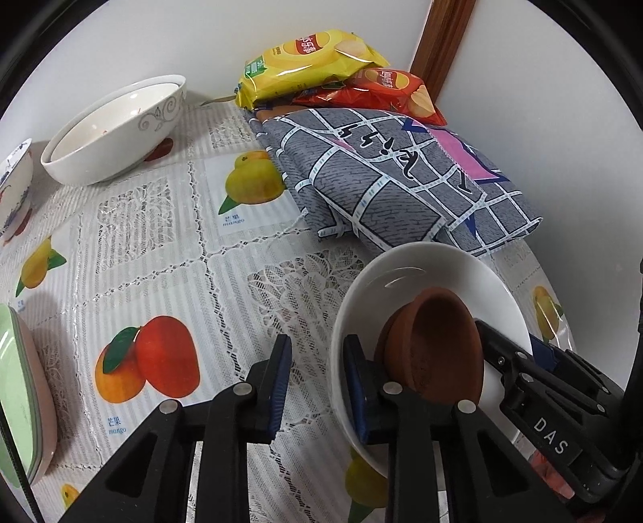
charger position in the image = No charger visible.
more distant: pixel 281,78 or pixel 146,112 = pixel 281,78
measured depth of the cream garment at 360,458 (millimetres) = Not in this picture.
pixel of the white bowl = 402,274
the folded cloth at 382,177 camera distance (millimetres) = 135
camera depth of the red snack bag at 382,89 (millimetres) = 240
